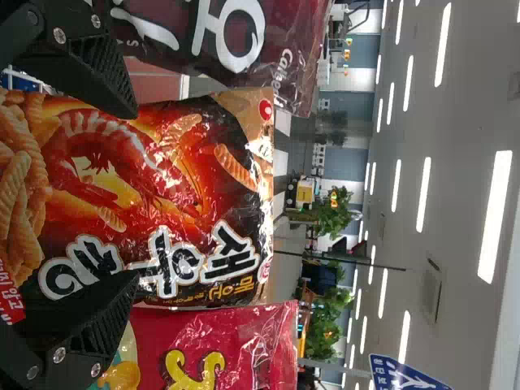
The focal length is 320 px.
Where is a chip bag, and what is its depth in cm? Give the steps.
Position in the image: (242, 42)
Endpoints: (139, 58), (318, 58)
Apparent span = 318 − 139 = 179 px
Real span ≈ 12.9 cm
Distance = focal length × real span / apparent span = 320 × 12.9 / 179 = 23.1 cm
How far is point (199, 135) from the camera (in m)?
0.200
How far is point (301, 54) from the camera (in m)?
0.234
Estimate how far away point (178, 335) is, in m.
0.232
